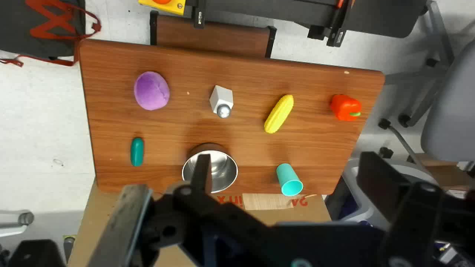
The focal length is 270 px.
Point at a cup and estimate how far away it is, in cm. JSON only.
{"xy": [289, 181], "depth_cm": 62.1}
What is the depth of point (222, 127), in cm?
58.4
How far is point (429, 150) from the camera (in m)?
1.079
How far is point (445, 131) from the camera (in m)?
1.030
